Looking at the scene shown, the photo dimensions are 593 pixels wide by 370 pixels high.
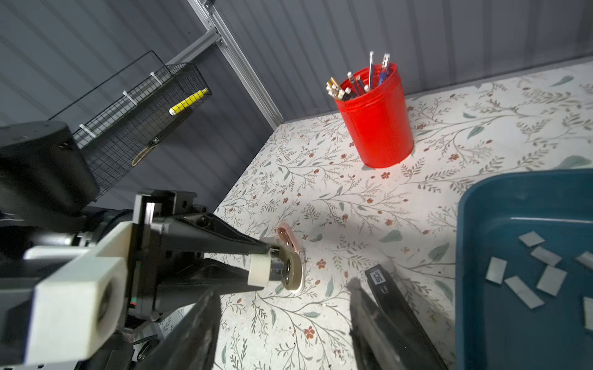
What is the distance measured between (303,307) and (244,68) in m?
0.766

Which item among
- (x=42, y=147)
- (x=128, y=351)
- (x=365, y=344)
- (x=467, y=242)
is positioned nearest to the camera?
(x=365, y=344)

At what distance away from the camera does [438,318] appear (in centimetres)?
23.5

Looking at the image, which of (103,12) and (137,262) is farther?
(103,12)

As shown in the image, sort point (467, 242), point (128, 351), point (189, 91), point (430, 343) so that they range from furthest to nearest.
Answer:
point (189, 91) > point (128, 351) > point (467, 242) > point (430, 343)

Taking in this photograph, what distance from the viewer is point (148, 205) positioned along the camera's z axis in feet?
0.534

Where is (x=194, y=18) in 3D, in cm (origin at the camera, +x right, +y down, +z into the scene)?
(-29.6, -49.5, 67.8)

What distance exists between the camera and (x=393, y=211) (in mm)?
347

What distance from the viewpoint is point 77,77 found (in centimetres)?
49.7

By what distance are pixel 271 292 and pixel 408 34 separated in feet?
1.922

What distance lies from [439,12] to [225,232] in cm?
55.2

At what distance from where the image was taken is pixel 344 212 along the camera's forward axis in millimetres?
402

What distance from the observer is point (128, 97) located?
0.550 metres

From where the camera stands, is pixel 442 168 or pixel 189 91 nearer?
pixel 442 168

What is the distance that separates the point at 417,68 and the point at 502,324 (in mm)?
498

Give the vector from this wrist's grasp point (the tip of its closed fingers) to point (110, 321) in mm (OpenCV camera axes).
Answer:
(-86, 15, 9)

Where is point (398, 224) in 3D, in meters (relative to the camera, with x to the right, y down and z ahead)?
(0.180, 0.067, 0.328)

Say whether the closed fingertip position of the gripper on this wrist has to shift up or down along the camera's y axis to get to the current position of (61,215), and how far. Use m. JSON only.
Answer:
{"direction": "up", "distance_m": 0.024}

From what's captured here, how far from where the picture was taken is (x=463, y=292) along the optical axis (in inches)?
7.52

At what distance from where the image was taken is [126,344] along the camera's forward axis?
33.8 cm

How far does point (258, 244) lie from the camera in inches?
6.84

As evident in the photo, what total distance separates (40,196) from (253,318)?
0.329m

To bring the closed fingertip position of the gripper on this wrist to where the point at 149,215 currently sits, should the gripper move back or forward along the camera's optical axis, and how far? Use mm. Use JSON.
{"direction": "forward", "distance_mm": 67}

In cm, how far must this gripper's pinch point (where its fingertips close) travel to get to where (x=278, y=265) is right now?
7.9

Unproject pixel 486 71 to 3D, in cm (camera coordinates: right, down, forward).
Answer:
(42.5, -21.4, 43.7)

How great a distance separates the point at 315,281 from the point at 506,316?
0.728 feet

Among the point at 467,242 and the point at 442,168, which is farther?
the point at 442,168
